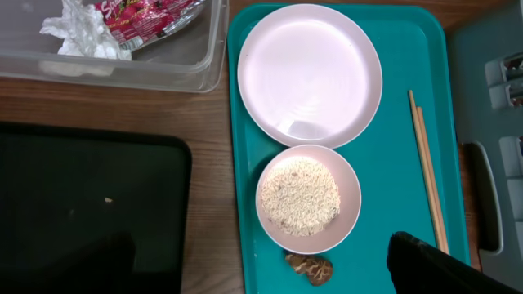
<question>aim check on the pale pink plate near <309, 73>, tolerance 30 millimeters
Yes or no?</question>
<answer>No.</answer>
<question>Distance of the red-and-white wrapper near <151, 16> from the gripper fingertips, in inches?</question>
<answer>The red-and-white wrapper near <151, 16> is 11.2 inches away.</answer>
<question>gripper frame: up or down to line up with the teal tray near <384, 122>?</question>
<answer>To aim directly at the teal tray near <384, 122>, the end effector must shift, in its own frame, down.</answer>
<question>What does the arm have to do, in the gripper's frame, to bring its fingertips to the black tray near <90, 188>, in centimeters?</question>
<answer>The hand-frame displacement from the fingertips to the black tray near <90, 188> is 19.7 centimeters to the left, 10.3 centimeters down and 18.0 centimeters forward.</answer>
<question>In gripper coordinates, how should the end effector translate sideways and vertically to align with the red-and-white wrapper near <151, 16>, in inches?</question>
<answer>You'd move 4.7 inches to the left and 2.9 inches up.</answer>
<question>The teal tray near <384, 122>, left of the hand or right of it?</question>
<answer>Looks like right.</answer>
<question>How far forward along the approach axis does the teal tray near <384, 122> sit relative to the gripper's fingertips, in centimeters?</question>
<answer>Close to 27.3 centimeters.</answer>
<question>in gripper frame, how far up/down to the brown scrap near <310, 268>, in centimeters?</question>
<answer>The up/down move of the end effector in its own frame that lines it up with the brown scrap near <310, 268> is 18.6 centimeters down.</answer>
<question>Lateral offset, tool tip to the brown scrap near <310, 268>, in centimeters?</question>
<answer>It comes to 5.6 centimeters to the right.</answer>
